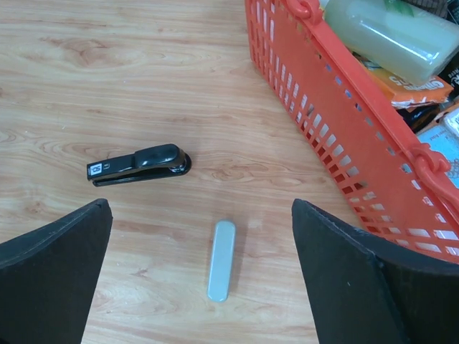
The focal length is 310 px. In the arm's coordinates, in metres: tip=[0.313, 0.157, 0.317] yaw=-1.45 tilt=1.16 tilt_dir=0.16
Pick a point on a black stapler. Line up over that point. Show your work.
Black stapler: at (161, 161)
Going straight down, the gripper lands at: (215, 239)
Offset right in the image ≈ -0.071 m
Offset up in the image ≈ 0.103 m
Image right, in the arm's axes = (cos(yaw), sin(yaw)) = (cos(-1.45), sin(-1.45)) = (0.121, -0.993)
Image up, in the arm's axes = (-sin(yaw), cos(yaw)) = (0.993, 0.121)
Move = offset right · image right + offset up · image up = -0.071 · (0.121, -0.993) + 0.103 · (0.993, 0.121) = (0.094, 0.083) m
New position = tip + move = (0.313, 0.157) + (0.094, 0.083) = (0.407, 0.240) m
Length of the move = √(0.094² + 0.083²) = 0.125 m
Lined up already (within 0.02 m)? 0.125 ≥ 0.02, so no
